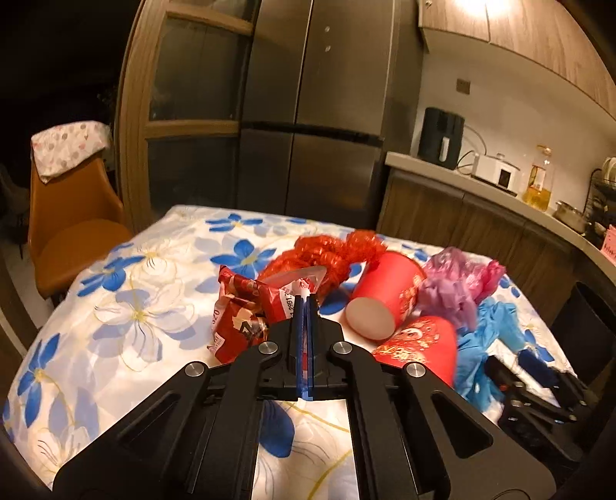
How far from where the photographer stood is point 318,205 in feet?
3.101

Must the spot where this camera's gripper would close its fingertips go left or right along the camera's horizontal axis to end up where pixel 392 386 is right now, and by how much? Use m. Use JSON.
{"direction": "right", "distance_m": 0.030}

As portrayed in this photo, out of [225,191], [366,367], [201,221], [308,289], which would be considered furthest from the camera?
[225,191]

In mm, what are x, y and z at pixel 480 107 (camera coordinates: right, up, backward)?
(1015, 796, -897)

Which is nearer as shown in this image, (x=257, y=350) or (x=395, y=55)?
(x=257, y=350)

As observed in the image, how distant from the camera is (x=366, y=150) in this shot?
2.506 ft

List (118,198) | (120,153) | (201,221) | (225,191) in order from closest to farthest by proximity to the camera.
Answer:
(201,221) < (120,153) < (118,198) < (225,191)

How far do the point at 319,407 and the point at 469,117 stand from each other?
1.513 m

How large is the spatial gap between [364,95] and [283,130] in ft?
1.252

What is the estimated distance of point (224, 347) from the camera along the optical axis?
0.470 feet

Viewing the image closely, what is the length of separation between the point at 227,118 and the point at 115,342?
1241mm

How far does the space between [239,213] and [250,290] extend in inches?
13.15

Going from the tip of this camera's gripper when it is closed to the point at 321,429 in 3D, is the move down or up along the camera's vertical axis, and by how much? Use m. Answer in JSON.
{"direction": "down", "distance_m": 0.090}

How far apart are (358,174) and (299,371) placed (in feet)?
2.691

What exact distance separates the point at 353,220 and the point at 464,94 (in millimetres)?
1090

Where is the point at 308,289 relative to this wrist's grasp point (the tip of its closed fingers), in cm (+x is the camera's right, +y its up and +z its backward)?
(0.2, 0.5, -2.2)

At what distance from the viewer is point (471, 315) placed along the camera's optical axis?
0.585 feet

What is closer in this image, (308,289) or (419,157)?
(308,289)

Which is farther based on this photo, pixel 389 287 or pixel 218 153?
pixel 218 153

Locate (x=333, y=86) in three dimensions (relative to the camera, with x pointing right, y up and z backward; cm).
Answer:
(10.2, 59.0, -72.8)

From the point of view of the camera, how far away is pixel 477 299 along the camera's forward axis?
0.211 m

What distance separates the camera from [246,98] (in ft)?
3.176

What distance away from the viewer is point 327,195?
91.1cm

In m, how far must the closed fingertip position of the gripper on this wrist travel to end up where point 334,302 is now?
0.129

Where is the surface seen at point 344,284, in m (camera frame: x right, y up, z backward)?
(0.048, -0.048, -0.283)

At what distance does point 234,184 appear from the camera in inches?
47.72

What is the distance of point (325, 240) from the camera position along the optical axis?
9.59 inches
